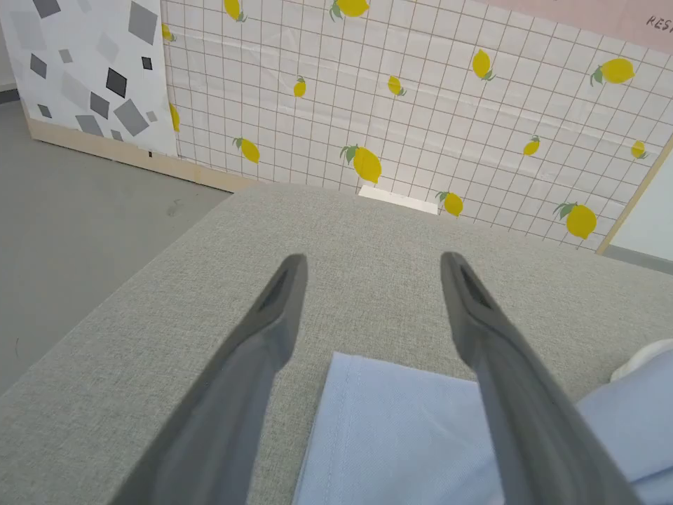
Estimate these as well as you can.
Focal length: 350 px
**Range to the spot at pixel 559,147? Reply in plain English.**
Relative to the camera, the spot at pixel 559,147 sits at a depth of 28.8 inches.

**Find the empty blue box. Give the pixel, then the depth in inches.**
No empty blue box in view, so I can't say.

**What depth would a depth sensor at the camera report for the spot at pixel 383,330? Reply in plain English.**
As far as I can tell, the spot at pixel 383,330 is 10.1 inches from the camera.

